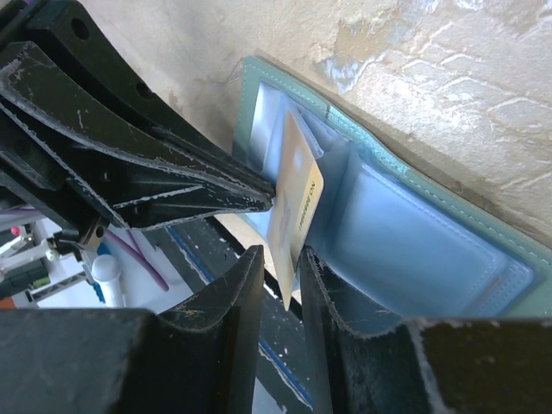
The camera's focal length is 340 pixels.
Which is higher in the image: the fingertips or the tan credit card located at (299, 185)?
the tan credit card located at (299, 185)
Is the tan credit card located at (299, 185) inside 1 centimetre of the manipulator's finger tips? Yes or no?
no
